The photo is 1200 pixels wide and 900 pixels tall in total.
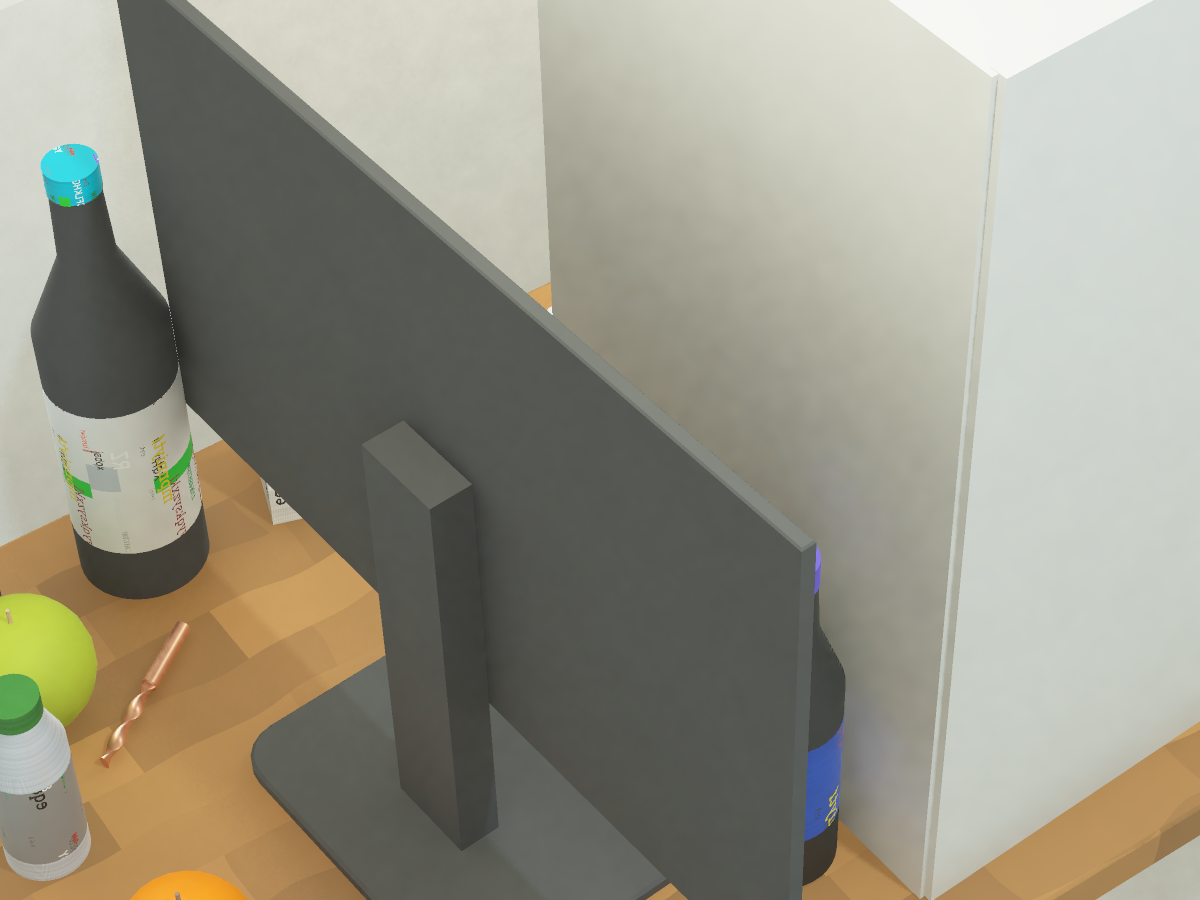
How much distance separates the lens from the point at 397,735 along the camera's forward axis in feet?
5.415

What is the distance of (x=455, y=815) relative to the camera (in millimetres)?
1638

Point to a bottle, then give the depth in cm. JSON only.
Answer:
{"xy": [114, 398], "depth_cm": 168.0}

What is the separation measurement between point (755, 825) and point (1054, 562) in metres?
0.213

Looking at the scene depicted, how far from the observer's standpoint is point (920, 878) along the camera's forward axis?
1629 mm

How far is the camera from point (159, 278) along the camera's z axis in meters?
2.031

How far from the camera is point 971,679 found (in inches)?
59.82

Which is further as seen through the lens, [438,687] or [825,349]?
[438,687]

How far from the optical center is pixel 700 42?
1.414 metres

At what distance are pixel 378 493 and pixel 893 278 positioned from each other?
0.947ft

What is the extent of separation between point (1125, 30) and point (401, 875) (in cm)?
63.5

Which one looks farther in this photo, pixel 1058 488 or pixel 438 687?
pixel 438 687

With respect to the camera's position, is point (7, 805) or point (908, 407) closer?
point (908, 407)

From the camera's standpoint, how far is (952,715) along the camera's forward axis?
5.018 feet

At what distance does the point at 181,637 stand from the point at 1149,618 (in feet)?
1.795

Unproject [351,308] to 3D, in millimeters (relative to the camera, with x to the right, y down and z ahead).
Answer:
(-119, -68, 1491)

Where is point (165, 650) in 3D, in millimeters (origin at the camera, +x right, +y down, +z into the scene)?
(-246, 113, 1759)

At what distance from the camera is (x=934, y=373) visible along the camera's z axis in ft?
4.523
